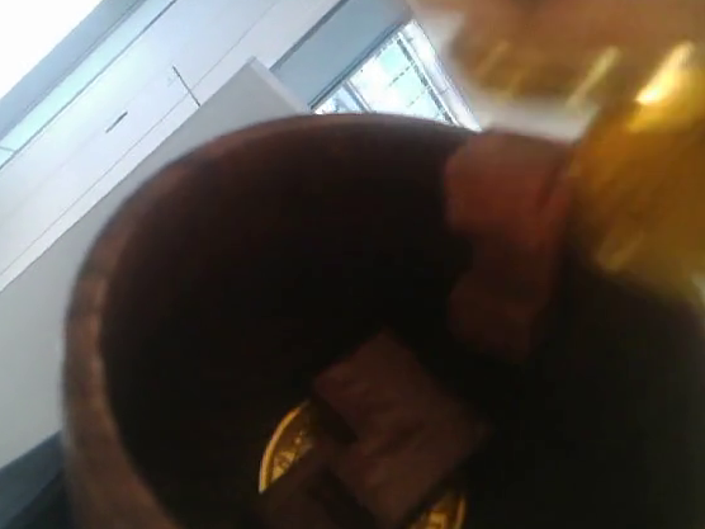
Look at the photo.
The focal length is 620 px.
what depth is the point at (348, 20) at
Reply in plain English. The point at (348, 20) sits 7.7 feet from the camera.
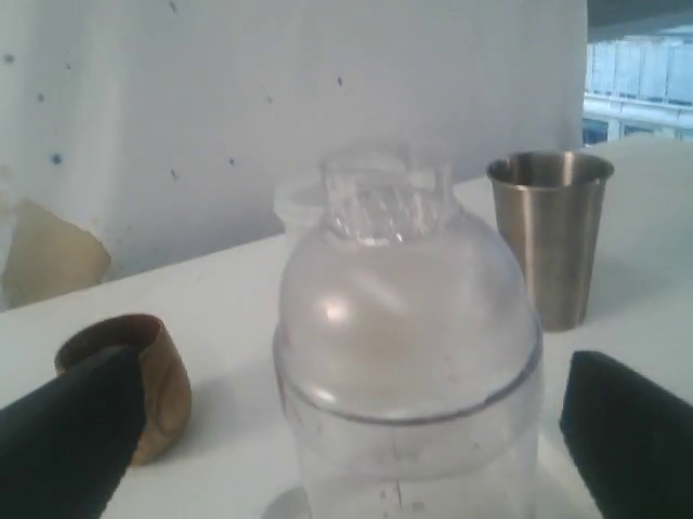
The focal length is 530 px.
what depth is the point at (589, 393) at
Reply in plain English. The point at (589, 393) sits 0.4 feet from the camera.
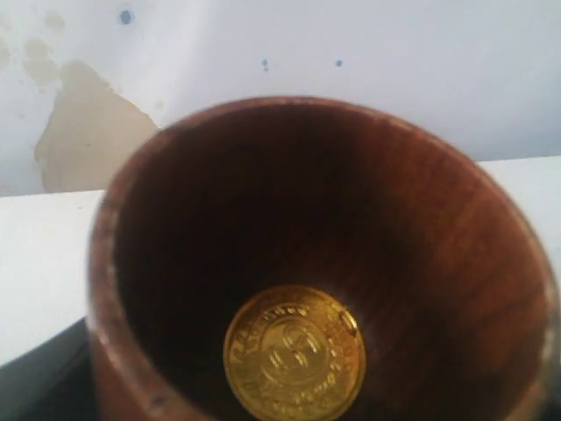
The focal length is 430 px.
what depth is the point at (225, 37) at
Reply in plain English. The point at (225, 37) sits 1.3 feet from the camera.
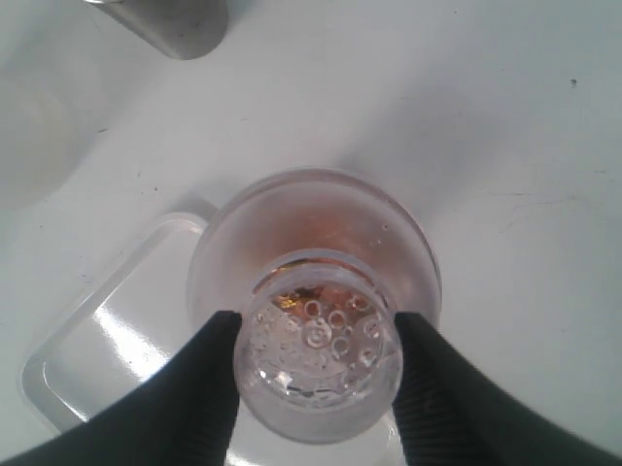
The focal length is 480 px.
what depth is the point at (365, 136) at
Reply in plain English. The point at (365, 136) sits 1.1 feet from the camera.
